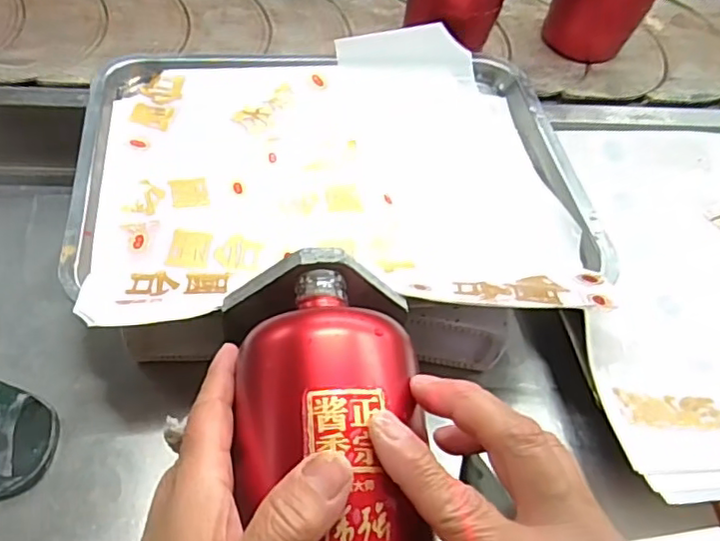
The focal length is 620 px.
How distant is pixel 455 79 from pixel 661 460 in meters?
0.33

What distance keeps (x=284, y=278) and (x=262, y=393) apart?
0.223 ft

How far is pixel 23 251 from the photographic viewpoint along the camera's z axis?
0.44 m

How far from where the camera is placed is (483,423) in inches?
9.17

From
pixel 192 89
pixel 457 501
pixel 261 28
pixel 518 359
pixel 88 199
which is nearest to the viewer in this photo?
pixel 457 501

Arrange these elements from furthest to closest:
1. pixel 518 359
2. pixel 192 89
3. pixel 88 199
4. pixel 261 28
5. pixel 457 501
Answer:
pixel 261 28, pixel 192 89, pixel 518 359, pixel 88 199, pixel 457 501

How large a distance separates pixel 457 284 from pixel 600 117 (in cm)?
27.2

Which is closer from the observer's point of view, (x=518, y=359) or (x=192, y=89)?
(x=518, y=359)

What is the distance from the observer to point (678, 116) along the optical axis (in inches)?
22.92

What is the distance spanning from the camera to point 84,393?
1.211 feet

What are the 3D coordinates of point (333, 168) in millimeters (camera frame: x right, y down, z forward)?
(-21, -74, 459)

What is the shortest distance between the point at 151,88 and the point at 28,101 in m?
0.10

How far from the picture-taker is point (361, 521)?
220mm

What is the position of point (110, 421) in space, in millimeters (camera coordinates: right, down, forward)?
(-155, 93, 362)

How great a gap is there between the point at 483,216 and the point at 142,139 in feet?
0.83

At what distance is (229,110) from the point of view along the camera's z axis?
486 mm

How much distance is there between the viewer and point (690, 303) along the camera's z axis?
487mm

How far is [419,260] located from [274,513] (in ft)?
0.77

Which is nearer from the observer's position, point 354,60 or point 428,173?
point 428,173

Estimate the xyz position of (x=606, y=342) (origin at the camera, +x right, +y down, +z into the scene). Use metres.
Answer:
(0.158, 0.048, 0.422)

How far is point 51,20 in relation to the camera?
0.56 metres

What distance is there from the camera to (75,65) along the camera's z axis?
0.53m

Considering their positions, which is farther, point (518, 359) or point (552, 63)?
point (552, 63)
